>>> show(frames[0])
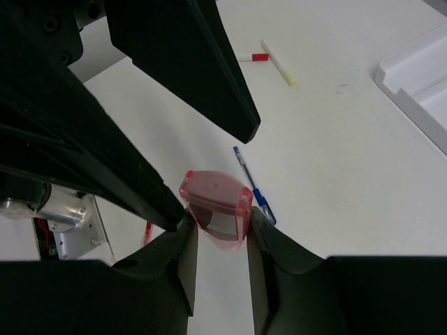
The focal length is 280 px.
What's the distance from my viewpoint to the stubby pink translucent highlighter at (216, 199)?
About 9.4 centimetres.
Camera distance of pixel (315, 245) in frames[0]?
About 38.8 centimetres.
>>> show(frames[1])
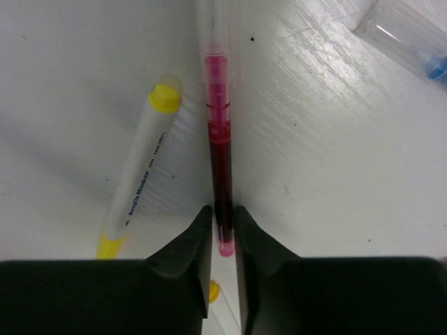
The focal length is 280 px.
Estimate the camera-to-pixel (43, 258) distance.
About 17.8 centimetres.
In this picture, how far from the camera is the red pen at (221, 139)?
About 11.7 centimetres.
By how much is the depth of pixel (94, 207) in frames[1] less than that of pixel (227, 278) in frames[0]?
24.9 centimetres.
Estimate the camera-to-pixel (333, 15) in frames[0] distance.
About 52.6 centimetres.
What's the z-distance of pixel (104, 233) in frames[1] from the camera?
About 15.8 centimetres.
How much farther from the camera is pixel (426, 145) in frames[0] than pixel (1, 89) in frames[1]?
28.8 centimetres.
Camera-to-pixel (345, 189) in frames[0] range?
About 40.7 centimetres.
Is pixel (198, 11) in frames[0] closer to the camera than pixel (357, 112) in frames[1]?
Yes.
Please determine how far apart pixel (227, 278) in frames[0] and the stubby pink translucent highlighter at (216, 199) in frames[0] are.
About 34.0 centimetres.
